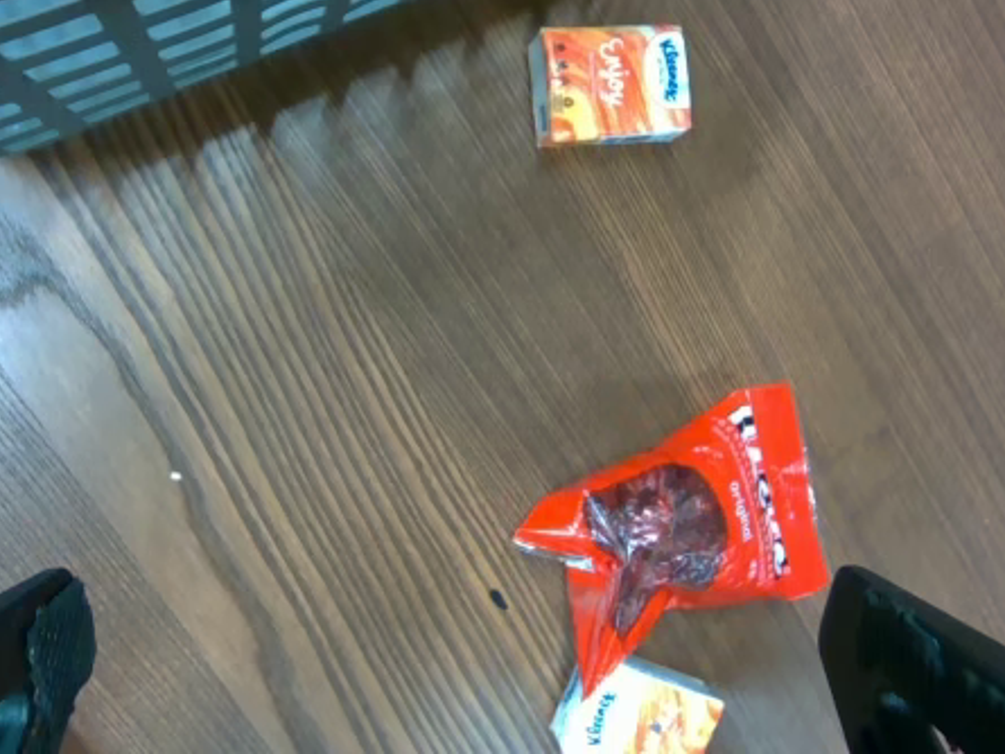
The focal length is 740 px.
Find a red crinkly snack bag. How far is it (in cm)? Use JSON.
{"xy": [678, 531], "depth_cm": 34.2}
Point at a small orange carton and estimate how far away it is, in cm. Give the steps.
Location: (608, 68)
Edges: (534, 87), (688, 81)
Size in the image = √((688 - 534)² + (87 - 81)²) = 154 px
Physical size ≈ 7.6 cm
Distance = focal length × physical size / size in the image = 740 × 7.6 / 154 = 36.5 cm
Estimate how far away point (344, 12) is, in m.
0.29
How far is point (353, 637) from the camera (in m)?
0.35
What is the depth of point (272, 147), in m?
0.34
